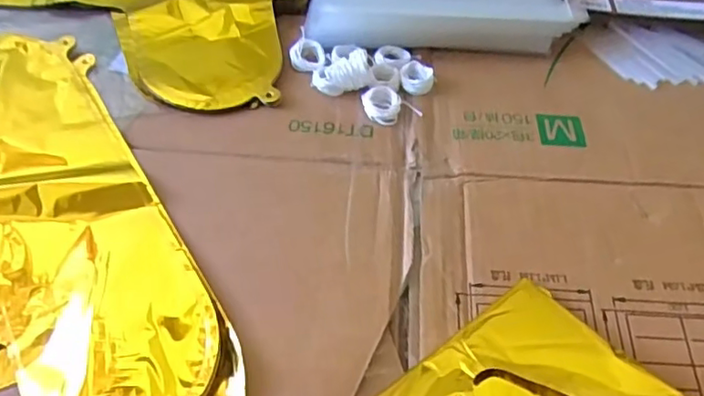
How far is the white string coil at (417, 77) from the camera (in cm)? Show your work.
Edge pixels: (416, 60), (416, 95)
Physical size ≈ 2.8 cm
Size in the image = 95 - 60 = 35 px
Focal length ≈ 610 px
Distance = focal length · physical size / size in the image = 610 · 2.8 / 35 = 48.8 cm
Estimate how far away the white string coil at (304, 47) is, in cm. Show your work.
Edge pixels: (303, 26), (303, 72)
Physical size ≈ 3.8 cm
Size in the image = 72 - 26 = 46 px
Distance = focal length · physical size / size in the image = 610 · 3.8 / 46 = 50.4 cm
